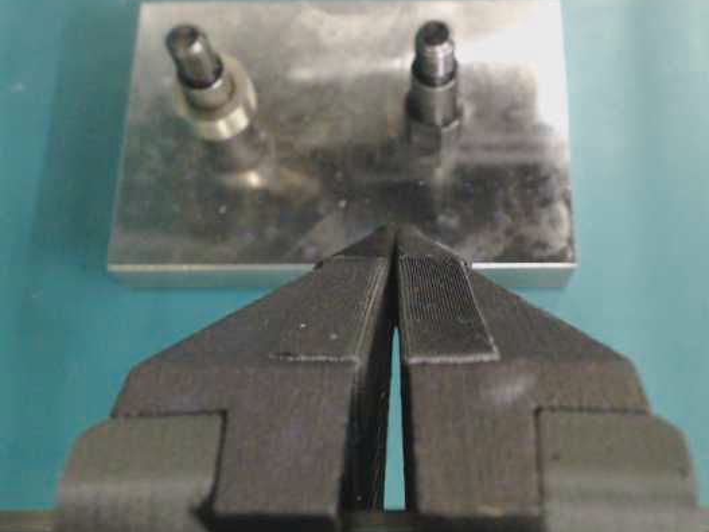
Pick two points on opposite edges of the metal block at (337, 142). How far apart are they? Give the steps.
Real span ≈ 14.6 cm
Edges: (124, 142), (568, 142)
Apparent span = 568 − 124 = 444 px
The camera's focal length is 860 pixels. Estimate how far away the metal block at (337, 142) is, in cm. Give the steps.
Depth = focal length × real span / apparent span = 860 × 14.6 / 444 = 28.3 cm
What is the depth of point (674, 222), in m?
0.293
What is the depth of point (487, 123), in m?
0.283
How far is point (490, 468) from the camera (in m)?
0.078
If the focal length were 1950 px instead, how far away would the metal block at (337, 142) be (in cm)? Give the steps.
Depth = focal length × real span / apparent span = 1950 × 14.6 / 444 = 64.1 cm
